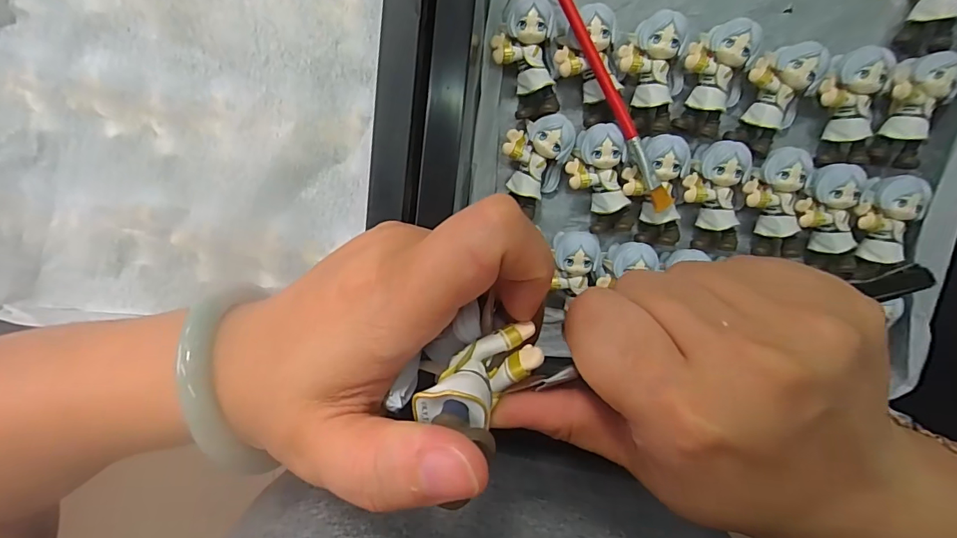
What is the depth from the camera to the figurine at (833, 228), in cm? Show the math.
Edges: (840, 163), (826, 271)
Physical span parallel to the image plane ≈ 6.5 cm
Span in pixels = √((840 − 826)² + (271 − 163)²) = 109 px
Focal length ≈ 450 px
Depth = focal length × physical span ÷ span in pixels = 450 × 6.5 ÷ 109 = 26.8 cm
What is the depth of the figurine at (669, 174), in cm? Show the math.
Edges: (660, 134), (645, 243)
Physical span parallel to the image plane ≈ 6.6 cm
Span in pixels = √((660 − 645)² + (243 − 134)²) = 110 px
Depth = focal length × physical span ÷ span in pixels = 450 × 6.6 ÷ 110 = 27.0 cm
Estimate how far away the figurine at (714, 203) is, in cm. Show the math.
Edges: (726, 140), (705, 251)
Physical span parallel to the image plane ≈ 6.8 cm
Span in pixels = √((726 − 705)² + (251 − 140)²) = 113 px
Depth = focal length × physical span ÷ span in pixels = 450 × 6.8 ÷ 113 = 27.1 cm
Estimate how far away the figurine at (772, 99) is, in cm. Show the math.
Edges: (818, 42), (750, 150)
Physical span parallel to the image plane ≈ 7.2 cm
Span in pixels = √((818 − 750)² + (150 − 42)²) = 128 px
Depth = focal length × physical span ÷ span in pixels = 450 × 7.2 ÷ 128 = 25.3 cm
